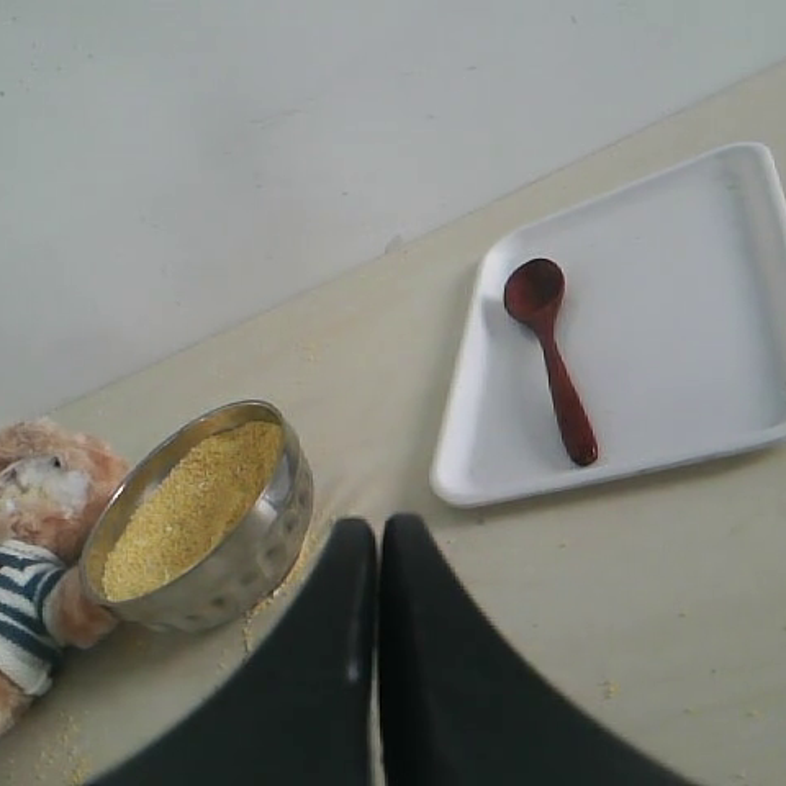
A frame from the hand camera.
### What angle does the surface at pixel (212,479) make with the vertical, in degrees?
about 70°

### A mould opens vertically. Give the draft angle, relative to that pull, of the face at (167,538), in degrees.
about 73°

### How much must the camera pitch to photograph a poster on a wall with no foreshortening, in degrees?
about 30°

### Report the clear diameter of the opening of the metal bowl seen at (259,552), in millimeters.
about 132 mm

